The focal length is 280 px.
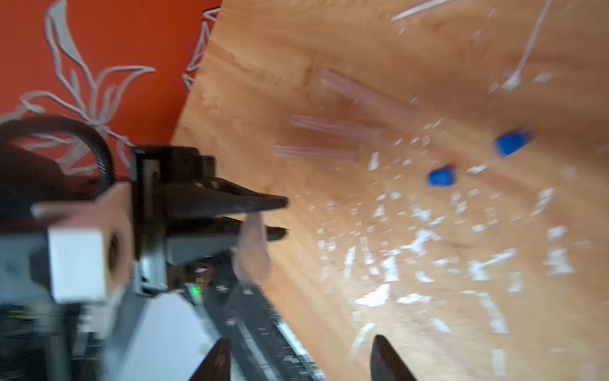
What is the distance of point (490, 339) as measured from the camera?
9.42 inches

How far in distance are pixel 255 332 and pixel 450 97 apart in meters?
0.375

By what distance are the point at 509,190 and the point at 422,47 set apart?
0.166 m

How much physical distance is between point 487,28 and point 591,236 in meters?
0.189

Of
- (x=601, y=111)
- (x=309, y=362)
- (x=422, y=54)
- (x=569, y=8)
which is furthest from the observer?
(x=309, y=362)

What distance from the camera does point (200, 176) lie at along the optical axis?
0.216 meters

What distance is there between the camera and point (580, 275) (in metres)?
0.211

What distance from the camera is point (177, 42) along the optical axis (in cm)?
61.7

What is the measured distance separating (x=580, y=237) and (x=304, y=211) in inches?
10.54

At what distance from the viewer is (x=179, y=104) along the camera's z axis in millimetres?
679

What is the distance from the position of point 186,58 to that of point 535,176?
2.197 ft

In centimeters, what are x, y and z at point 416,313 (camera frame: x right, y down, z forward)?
(10.9, 11.2, 27.8)

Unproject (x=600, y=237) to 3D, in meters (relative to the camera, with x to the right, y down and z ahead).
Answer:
(0.215, 0.032, 0.207)

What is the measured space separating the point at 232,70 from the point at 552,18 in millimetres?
465

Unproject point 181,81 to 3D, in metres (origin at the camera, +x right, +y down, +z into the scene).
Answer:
(-0.287, -0.235, 0.659)

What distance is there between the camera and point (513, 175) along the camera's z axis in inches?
9.63

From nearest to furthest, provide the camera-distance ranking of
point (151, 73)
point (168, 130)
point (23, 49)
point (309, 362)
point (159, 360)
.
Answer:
point (309, 362), point (23, 49), point (159, 360), point (151, 73), point (168, 130)

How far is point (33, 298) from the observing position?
4.93 inches

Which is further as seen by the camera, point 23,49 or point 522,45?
point 23,49

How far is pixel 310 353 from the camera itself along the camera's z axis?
1.146 ft

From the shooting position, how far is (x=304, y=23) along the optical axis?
0.432m

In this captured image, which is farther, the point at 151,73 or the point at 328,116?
the point at 151,73

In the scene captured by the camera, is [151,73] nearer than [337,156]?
No
